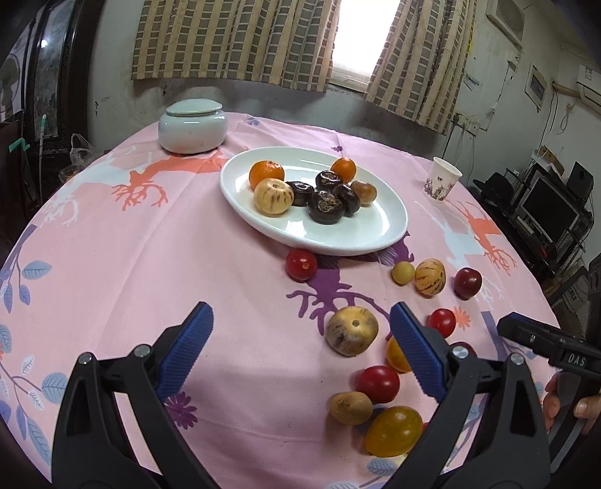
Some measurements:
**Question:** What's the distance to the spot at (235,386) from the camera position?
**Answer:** 13.0 cm.

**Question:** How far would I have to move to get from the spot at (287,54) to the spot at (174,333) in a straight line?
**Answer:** 98.7 cm.

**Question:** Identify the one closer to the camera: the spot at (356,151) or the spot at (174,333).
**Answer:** The spot at (174,333).

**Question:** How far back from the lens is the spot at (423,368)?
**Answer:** 7.2 cm.

